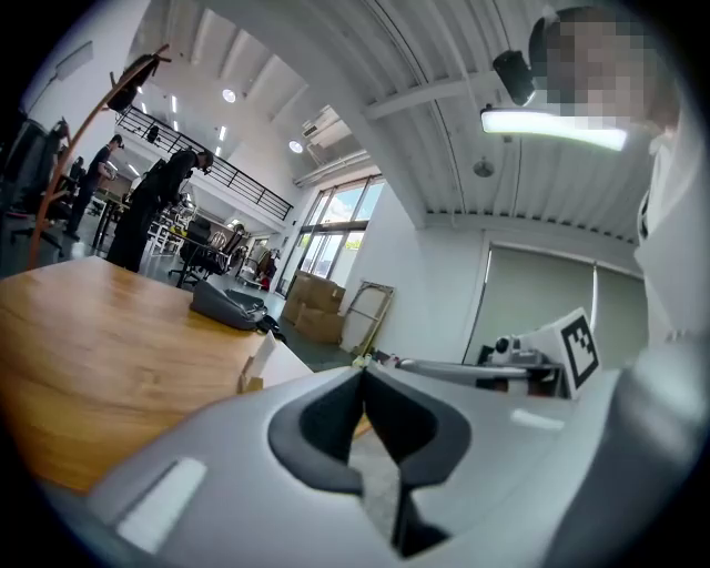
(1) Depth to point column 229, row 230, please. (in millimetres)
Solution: 4665 mm
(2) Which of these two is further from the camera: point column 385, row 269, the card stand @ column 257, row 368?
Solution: Point column 385, row 269
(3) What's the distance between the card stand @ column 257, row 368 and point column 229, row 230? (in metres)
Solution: 6.328 m
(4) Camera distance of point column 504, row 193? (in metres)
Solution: 1.571 m
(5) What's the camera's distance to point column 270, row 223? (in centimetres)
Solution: 558.2 cm
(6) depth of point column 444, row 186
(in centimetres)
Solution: 198.3 cm
